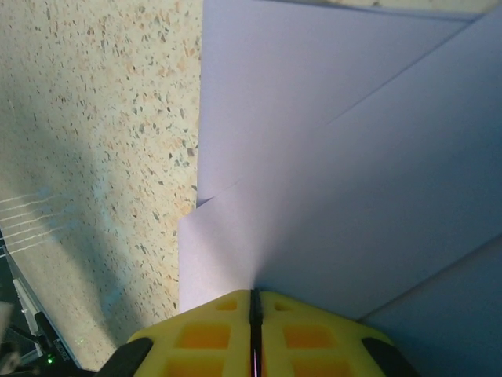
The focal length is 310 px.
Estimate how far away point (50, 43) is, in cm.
15.1
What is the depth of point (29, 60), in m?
0.179
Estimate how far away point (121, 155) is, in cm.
13.0
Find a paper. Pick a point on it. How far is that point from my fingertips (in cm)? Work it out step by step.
Where the fingertips would meet: at (256, 305), depth ≈ 9.3 cm
Paper: at (370, 204), depth ≈ 6.1 cm
Forward = object depth - fingertip depth = 6.1 - 9.3 = -3.2 cm
Right of the fingertips ≈ 2.2 cm
Down from the fingertips ≈ -3.2 cm
Straight-line distance = √(forward² + right² + down²) = √((-3.2)² + 2.2² + (-3.2)²) = 5.0 cm
